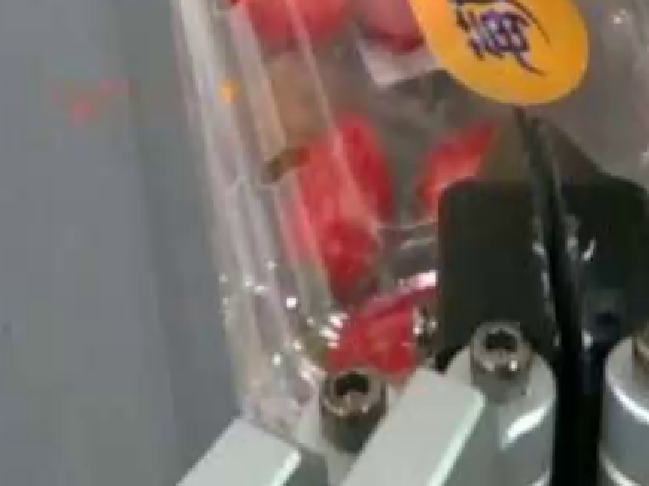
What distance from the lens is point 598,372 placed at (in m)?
0.092

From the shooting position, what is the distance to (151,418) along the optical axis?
0.484ft

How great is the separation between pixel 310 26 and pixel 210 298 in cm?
4.9

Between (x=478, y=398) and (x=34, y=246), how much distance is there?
0.110 meters

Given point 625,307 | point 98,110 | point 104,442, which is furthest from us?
point 98,110

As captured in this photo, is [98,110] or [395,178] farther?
[98,110]

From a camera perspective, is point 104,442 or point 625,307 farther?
point 104,442

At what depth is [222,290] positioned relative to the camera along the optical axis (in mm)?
160

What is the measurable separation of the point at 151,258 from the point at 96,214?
0.047ft

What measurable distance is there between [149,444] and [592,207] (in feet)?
0.282

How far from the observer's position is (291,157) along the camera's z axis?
0.511ft

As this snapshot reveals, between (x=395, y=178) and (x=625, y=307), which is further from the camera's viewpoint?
(x=395, y=178)

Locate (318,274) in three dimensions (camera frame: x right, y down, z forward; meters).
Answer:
(-0.001, 0.004, 0.149)

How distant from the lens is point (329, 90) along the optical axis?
0.161 m

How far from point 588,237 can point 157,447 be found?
0.275ft

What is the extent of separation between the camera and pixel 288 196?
0.153 meters

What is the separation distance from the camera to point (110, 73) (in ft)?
0.618

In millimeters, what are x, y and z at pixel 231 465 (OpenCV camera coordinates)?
(-9, 18, 84)

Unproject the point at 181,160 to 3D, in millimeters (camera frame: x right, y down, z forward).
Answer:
(-32, -15, 178)

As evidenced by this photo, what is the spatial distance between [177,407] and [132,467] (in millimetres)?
11

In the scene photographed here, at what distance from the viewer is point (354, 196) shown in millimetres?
155

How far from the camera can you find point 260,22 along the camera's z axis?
0.172m

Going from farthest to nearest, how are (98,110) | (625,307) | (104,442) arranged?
(98,110)
(104,442)
(625,307)
